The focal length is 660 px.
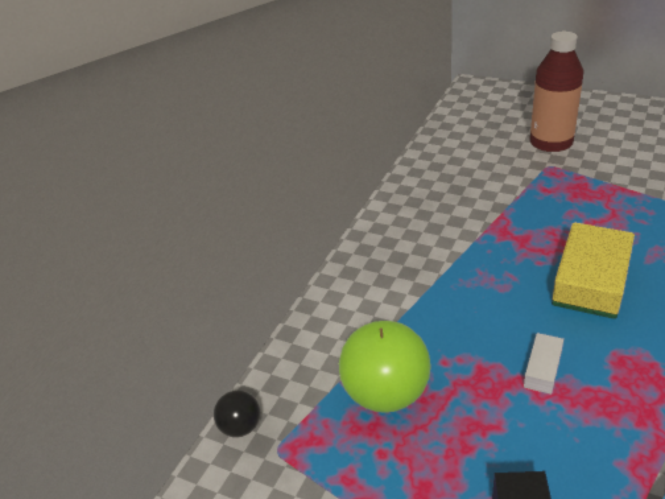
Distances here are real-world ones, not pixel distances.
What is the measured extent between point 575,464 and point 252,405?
10.58 inches

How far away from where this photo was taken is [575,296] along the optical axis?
62.5cm

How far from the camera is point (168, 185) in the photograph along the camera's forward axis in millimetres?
2210

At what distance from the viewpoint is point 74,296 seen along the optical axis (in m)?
1.835

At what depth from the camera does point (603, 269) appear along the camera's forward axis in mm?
626

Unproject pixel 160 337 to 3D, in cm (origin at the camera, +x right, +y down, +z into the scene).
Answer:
(-43.0, 22.1, 167.6)

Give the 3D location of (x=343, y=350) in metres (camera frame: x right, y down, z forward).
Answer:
(0.010, 0.086, 0.559)

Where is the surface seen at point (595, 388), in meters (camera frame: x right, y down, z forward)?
(0.232, 0.122, 0.565)

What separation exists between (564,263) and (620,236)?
0.074 meters

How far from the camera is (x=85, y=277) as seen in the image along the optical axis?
189.0 cm

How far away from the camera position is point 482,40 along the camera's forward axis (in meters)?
1.004

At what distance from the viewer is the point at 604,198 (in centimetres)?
76.8

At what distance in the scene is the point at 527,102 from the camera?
963mm

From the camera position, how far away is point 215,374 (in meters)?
1.560
